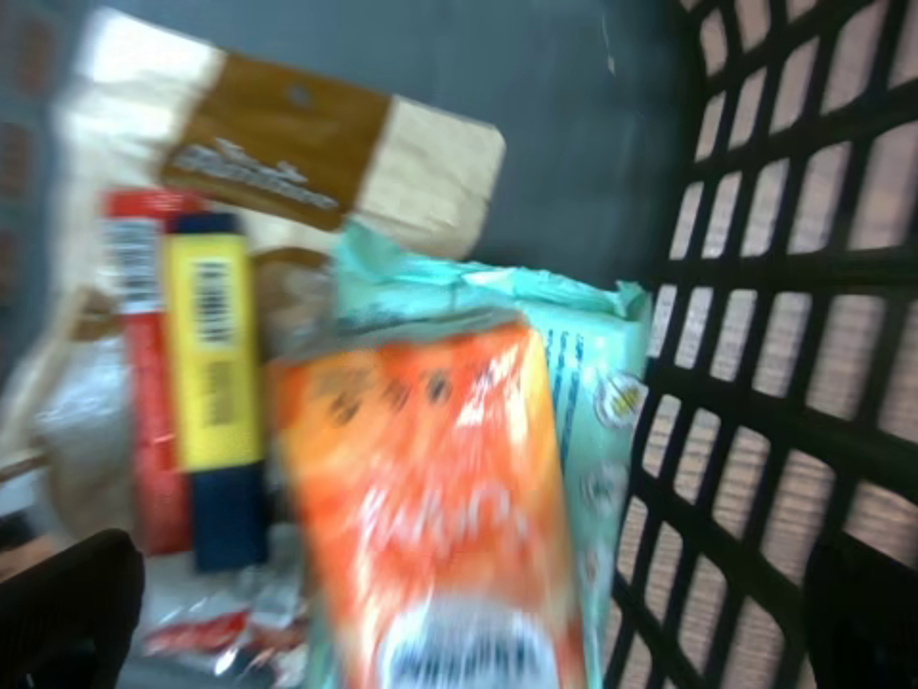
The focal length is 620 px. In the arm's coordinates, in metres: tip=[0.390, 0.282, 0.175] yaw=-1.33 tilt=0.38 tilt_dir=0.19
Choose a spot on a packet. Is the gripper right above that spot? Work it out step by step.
Packet: pixel (415, 420)
Where the gripper would land: (455, 518)
Error right in the picture ≈ -0.008 m
Error up in the picture ≈ 0.018 m
Picture right, in the arm's axes = (cos(yaw), sin(yaw)) = (cos(-1.33), sin(-1.33)) = (0.238, -0.971)
Picture up, in the arm's axes = (-sin(yaw), cos(yaw)) = (0.971, 0.238)
Move = error right × picture right + error up × picture up = -0.008 × (0.238, -0.971) + 0.018 × (0.971, 0.238) = (0.016, 0.012) m
New position = tip + move = (0.390, 0.282) + (0.016, 0.012) = (0.406, 0.294) m
Distance to move = √(0.016² + 0.012²) = 0.02000 m
Lined up (within 0.02 m)? 0.02000 ≥ 0.02, so no
